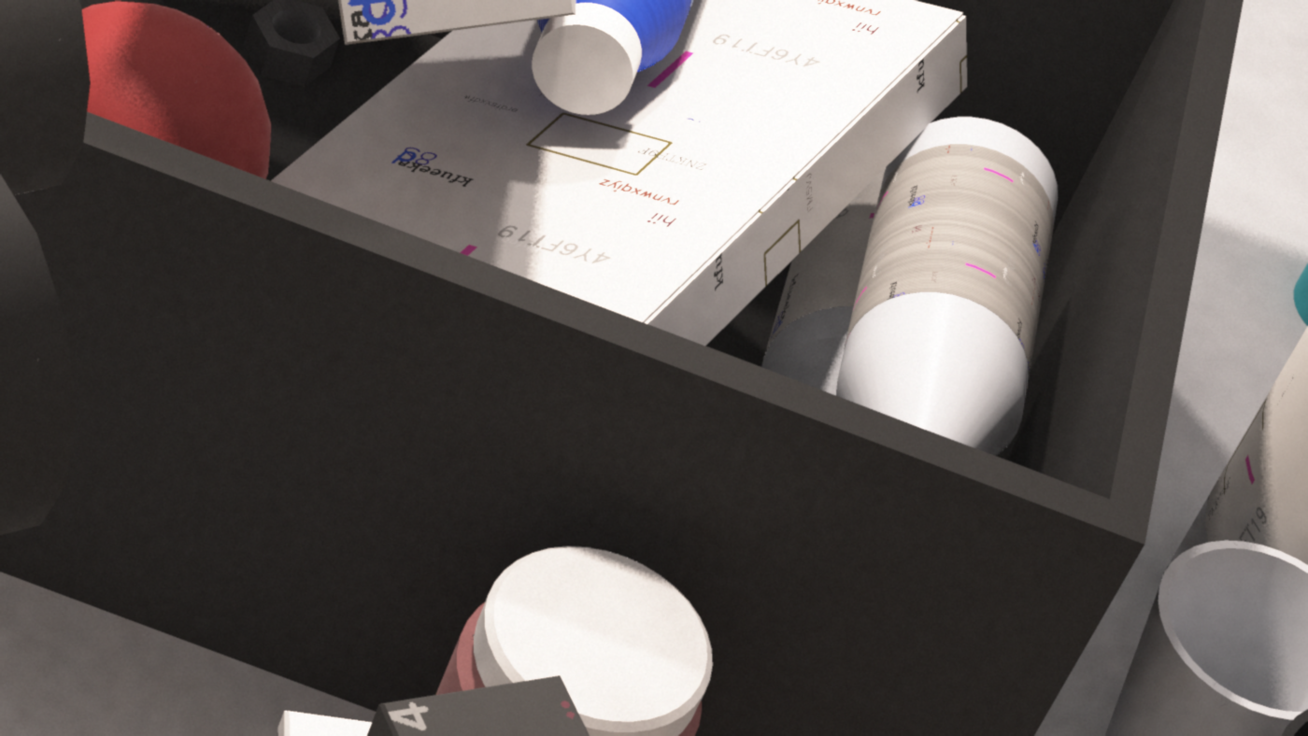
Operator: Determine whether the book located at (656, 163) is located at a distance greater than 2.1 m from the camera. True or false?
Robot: False
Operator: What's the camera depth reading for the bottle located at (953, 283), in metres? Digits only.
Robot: 1.22
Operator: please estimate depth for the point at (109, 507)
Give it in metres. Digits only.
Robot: 1.19
